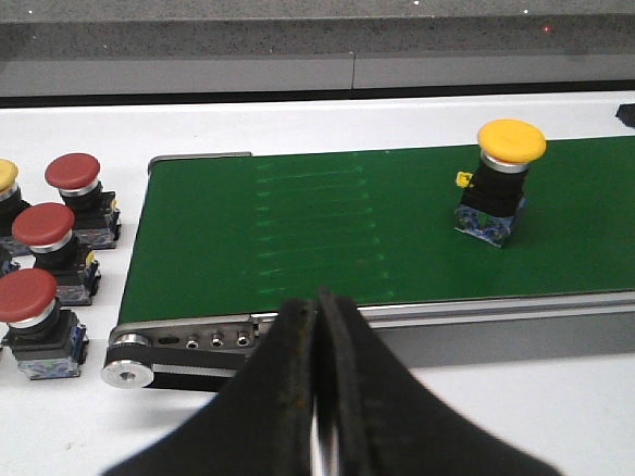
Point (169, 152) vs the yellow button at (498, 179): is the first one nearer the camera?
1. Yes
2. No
2.
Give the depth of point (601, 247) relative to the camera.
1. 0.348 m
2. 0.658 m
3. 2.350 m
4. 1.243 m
1.
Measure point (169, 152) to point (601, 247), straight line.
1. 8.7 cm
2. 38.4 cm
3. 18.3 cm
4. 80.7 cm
2.
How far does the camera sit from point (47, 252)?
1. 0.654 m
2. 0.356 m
2.
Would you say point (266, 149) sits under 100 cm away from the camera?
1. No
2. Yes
2.
